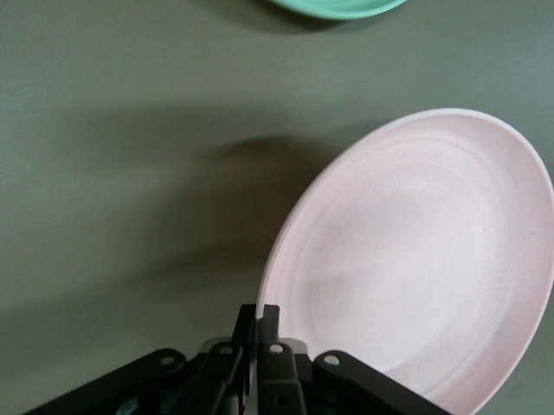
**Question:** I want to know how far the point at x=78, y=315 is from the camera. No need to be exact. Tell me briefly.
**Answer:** From where the picture was taken, the point at x=78, y=315 is about 188 millimeters away.

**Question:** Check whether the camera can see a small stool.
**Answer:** No.

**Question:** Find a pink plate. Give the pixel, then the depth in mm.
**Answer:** x=415, y=259, 194 millimeters

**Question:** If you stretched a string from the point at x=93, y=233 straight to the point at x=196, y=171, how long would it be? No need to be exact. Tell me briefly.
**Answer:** The distance from the point at x=93, y=233 to the point at x=196, y=171 is 65 millimeters.

